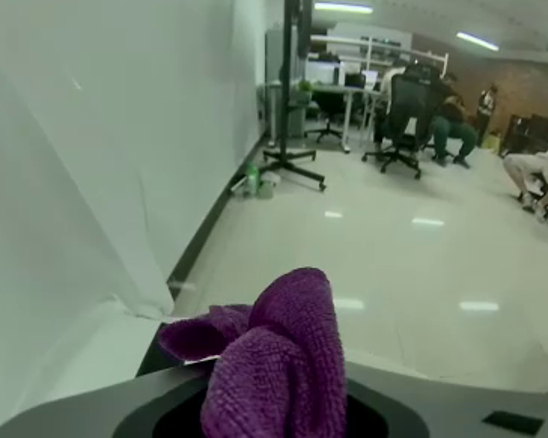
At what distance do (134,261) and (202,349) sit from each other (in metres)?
0.219

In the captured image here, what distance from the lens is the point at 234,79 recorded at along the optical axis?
1.549 m

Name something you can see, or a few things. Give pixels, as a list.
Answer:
- cloth [279,408]

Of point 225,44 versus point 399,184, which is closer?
point 225,44

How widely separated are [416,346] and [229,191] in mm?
1441

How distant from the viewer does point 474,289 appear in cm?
95.8

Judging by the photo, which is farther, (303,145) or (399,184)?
(303,145)

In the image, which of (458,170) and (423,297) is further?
(458,170)

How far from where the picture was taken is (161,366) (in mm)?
193

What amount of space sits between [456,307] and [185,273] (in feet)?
4.292

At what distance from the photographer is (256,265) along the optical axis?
3.549ft

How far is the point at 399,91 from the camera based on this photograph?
1737 millimetres

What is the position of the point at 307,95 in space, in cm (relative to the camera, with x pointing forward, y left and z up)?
(175.5, -27.5, 101.2)

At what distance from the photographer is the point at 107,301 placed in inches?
9.15

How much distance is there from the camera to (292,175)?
2.047 m

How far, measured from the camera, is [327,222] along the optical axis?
1.435m

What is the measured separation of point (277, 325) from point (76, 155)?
0.259 meters

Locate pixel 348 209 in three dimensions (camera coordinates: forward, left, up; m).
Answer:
(1.569, -0.525, 0.069)
